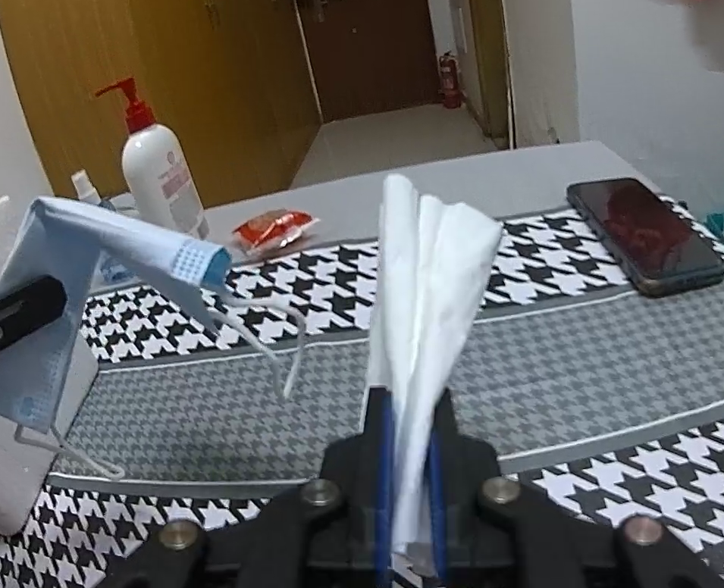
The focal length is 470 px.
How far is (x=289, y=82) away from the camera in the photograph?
297.5 centimetres

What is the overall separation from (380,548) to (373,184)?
1.549 feet

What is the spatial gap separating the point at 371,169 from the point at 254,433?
2.56 meters

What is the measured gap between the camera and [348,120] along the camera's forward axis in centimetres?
378.1

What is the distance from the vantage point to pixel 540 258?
0.33m

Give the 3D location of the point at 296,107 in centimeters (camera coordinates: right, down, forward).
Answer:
(-47.5, -129.5, 304.3)

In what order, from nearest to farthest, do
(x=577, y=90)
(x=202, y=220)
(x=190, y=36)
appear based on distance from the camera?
(x=202, y=220) → (x=577, y=90) → (x=190, y=36)

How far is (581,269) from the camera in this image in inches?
12.23

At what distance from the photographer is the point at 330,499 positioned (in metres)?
0.07

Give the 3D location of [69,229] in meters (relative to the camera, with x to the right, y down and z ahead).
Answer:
(-0.119, -0.025, 0.159)

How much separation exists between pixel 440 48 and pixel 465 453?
3.91 meters

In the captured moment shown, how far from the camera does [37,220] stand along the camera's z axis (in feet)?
0.51

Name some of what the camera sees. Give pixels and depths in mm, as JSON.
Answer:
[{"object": "white tissue", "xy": [430, 289], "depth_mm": 127}, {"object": "phone", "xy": [642, 236], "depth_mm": 305}, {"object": "tablecloth", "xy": [672, 373], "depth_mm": 216}]

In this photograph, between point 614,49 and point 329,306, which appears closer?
point 329,306

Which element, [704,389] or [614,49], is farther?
[614,49]

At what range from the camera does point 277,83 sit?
2.66 meters

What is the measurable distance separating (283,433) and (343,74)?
3.81 m

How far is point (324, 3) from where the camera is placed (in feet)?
10.54
